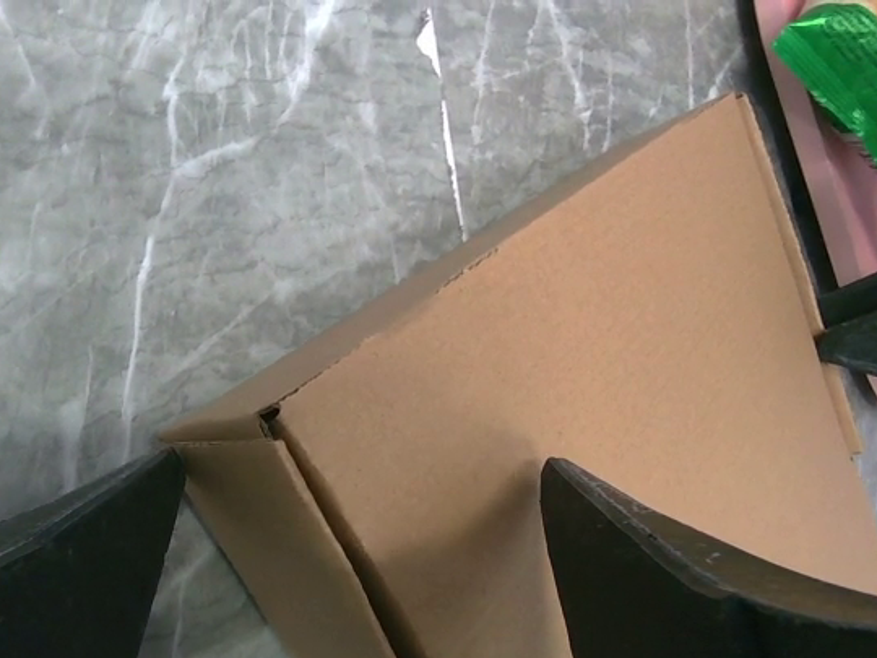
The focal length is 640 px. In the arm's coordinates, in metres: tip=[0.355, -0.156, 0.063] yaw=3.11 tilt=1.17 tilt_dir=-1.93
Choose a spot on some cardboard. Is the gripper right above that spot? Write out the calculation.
Cardboard: at (624, 329)
Spot straight below the gripper: (357, 469)
Error right in the picture ≈ 0.081 m
Error up in the picture ≈ 0.045 m
Picture right, in the arm's axes = (cos(yaw), sin(yaw)) = (cos(3.11), sin(3.11)) = (-1.000, 0.032)
Picture up, in the arm's axes = (-sin(yaw), cos(yaw)) = (-0.032, -1.000)
Move = error right * picture right + error up * picture up = 0.081 * (-1.000, 0.032) + 0.045 * (-0.032, -1.000) = (-0.082, -0.042) m
Goal = tip + move = (0.355, -0.156) + (-0.082, -0.042) = (0.273, -0.198) m
Distance to move = sqrt((-0.082)^2 + (-0.042)^2) = 0.092 m
Lined up (within 0.02 m)? 0.092 >= 0.02, so no
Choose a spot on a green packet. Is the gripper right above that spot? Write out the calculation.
Green packet: at (842, 49)
Spot straight below the gripper: (357, 469)
Error right in the picture ≈ 0.308 m
Error up in the picture ≈ 0.248 m
Picture right, in the arm's axes = (cos(yaw), sin(yaw)) = (cos(3.11), sin(3.11)) = (-1.000, 0.032)
Picture up, in the arm's axes = (-sin(yaw), cos(yaw)) = (-0.032, -1.000)
Move = error right * picture right + error up * picture up = 0.308 * (-1.000, 0.032) + 0.248 * (-0.032, -1.000) = (-0.316, -0.238) m
Goal = tip + move = (0.355, -0.156) + (-0.316, -0.238) = (0.039, -0.394) m
Distance to move = sqrt((-0.316)^2 + (-0.238)^2) = 0.396 m
Lined up (within 0.02 m)? 0.396 >= 0.02, so no
